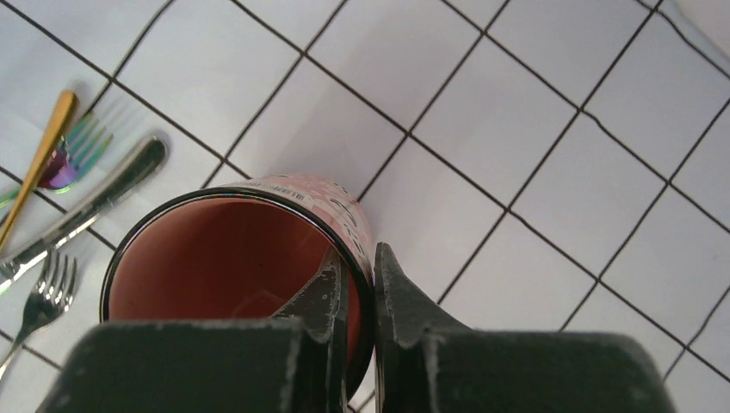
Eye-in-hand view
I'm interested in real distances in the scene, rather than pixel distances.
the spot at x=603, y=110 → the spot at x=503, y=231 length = 0.106 metres
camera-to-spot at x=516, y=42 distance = 0.240 metres
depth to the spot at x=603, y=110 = 0.246 metres
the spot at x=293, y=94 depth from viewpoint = 0.232 metres
